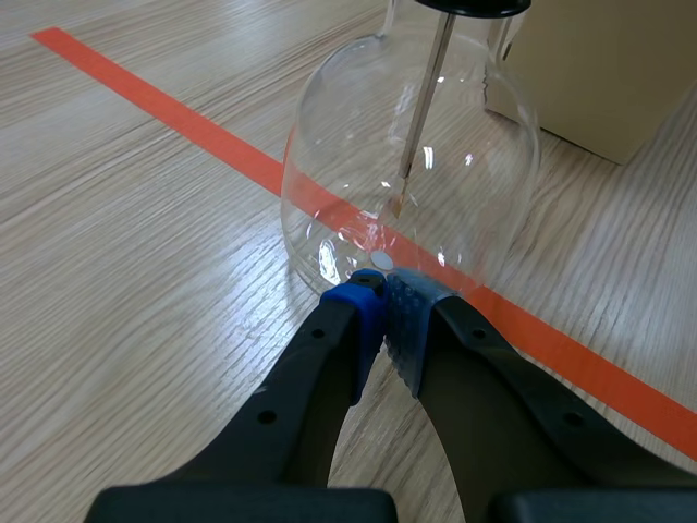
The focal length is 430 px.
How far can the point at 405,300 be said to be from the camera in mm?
114

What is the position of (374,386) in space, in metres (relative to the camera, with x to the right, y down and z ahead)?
(0.008, 0.044, 0.163)

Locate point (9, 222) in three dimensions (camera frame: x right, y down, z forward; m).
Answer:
(-0.156, -0.022, 0.193)

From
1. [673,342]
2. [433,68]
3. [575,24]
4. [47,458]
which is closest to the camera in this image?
[433,68]

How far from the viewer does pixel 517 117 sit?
13.5 cm

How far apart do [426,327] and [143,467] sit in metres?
0.107

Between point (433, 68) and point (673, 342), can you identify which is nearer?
point (433, 68)

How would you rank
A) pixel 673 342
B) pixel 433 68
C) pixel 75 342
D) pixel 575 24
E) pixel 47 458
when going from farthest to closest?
pixel 575 24 → pixel 673 342 → pixel 75 342 → pixel 47 458 → pixel 433 68

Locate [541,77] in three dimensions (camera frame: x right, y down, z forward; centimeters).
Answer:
(11.5, -11.8, 25.9)

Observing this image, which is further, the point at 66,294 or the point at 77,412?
the point at 66,294

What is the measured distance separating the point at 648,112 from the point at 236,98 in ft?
0.792

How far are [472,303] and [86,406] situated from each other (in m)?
0.156

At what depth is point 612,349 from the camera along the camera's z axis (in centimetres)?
18.5

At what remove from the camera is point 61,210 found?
0.654ft

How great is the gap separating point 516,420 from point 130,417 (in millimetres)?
132

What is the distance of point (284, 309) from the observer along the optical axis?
180 mm

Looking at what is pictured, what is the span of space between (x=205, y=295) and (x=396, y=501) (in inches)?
4.27

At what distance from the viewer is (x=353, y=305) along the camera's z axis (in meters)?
0.105

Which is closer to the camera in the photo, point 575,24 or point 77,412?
point 77,412

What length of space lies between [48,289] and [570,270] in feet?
0.770

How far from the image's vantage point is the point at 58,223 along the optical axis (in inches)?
7.67

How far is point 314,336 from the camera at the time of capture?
0.092m

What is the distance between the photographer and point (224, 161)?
23.0cm
